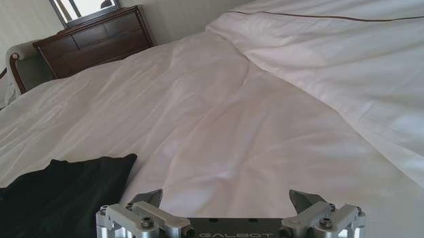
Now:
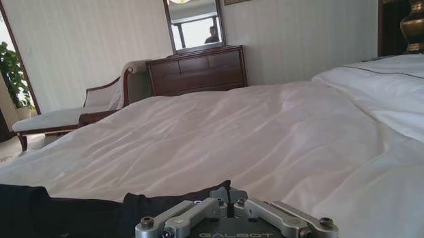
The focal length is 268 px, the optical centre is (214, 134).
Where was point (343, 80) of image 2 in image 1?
[226, 26]
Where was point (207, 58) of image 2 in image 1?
[104, 26]
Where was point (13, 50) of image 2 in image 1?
out of view
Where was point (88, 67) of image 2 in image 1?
out of view
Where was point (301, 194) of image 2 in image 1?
[166, 146]
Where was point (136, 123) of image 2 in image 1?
[25, 116]
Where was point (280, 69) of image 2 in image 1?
[184, 23]
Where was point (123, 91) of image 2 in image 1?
[17, 83]
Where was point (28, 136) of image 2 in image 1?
out of view
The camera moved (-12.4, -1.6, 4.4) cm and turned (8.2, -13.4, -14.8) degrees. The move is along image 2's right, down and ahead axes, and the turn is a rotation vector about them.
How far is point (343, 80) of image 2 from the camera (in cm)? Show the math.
Match in image 1: (226, 26)
Lens distortion: small
Corrected for the turn = (226, 26) rotated by (-8.2, 13.4, 14.8) degrees = (311, 79)
Shift in x = 311 − 343 = -32 px
Pixels from centre = 311 − 214 = 97 px
Depth = (focal length × move right − pixels from centre × move ahead) ÷ shift = (268 × (-12.4) − 97 × 4.4) ÷ (-32) = (-3323.2 − 426.8) ÷ (-32) = -3750 ÷ (-32) = 117.2 cm
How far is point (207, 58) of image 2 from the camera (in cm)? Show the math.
Match in image 1: (104, 26)
Lens distortion: small
Corrected for the turn = (104, 26) rotated by (-8.2, 13.4, 14.8) degrees = (198, 58)
Shift in x = 198 − 207 = -9 px, too small to triangulate
Depth by eye ≈ 306.0 cm
